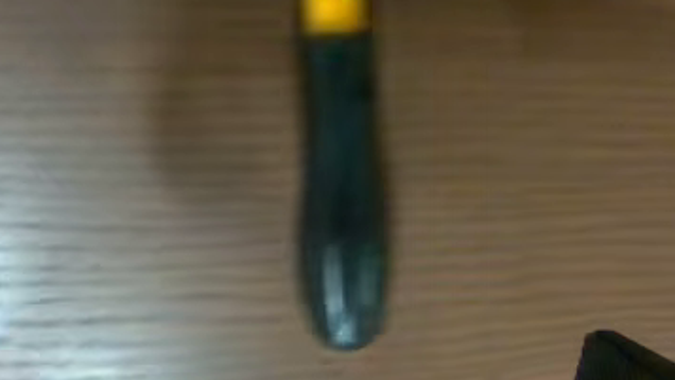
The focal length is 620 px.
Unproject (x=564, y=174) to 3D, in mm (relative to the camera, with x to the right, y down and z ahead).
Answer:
(60, -4, 170)

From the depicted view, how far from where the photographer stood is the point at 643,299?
188mm

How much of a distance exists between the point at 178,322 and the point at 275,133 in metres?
0.056

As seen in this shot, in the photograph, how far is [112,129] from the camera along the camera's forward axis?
141 mm

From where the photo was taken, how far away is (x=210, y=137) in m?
0.146

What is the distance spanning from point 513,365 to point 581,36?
9.3cm

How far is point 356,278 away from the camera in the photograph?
0.147 meters

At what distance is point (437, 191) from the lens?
164mm

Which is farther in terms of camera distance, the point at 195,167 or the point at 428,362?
the point at 428,362

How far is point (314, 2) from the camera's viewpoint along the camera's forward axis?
138 mm

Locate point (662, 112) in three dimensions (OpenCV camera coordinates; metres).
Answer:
(0.086, -0.021, 0.171)

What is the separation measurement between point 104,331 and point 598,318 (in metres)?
0.138

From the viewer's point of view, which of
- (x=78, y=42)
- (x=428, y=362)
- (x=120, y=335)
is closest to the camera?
(x=78, y=42)

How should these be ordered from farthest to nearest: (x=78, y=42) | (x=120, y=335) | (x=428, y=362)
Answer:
(x=428, y=362) > (x=120, y=335) > (x=78, y=42)

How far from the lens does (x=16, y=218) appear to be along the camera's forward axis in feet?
0.464

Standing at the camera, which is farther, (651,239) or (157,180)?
(651,239)

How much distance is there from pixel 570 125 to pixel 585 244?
35 millimetres

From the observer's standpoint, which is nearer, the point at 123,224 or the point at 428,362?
the point at 123,224

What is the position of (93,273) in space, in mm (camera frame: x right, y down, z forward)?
(-61, 21, 150)

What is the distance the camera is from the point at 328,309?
148 millimetres

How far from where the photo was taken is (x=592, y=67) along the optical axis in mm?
163

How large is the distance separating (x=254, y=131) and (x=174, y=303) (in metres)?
0.049
